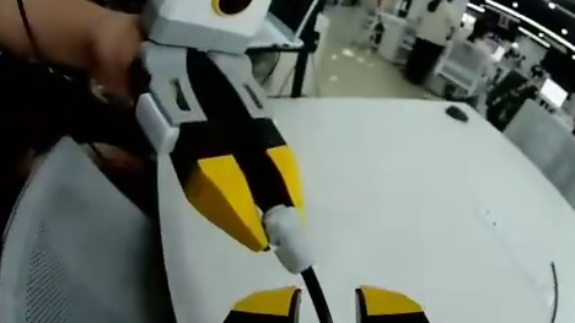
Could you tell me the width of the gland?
17mm
